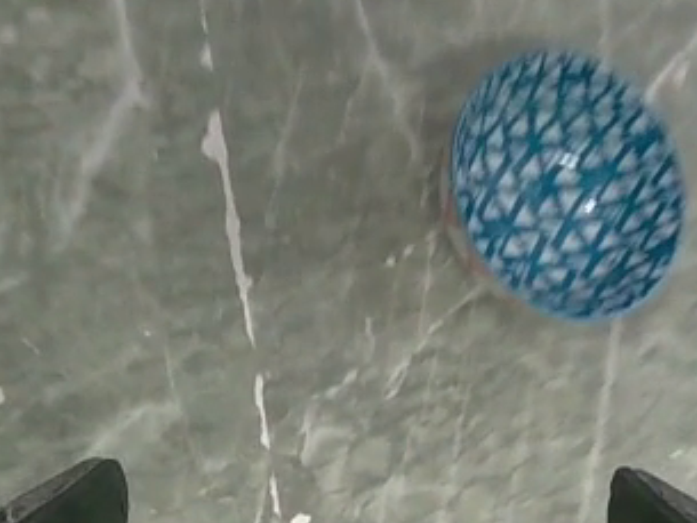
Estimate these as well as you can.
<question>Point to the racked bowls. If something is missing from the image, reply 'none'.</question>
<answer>none</answer>
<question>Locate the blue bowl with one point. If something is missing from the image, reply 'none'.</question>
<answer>x=567, y=186</answer>
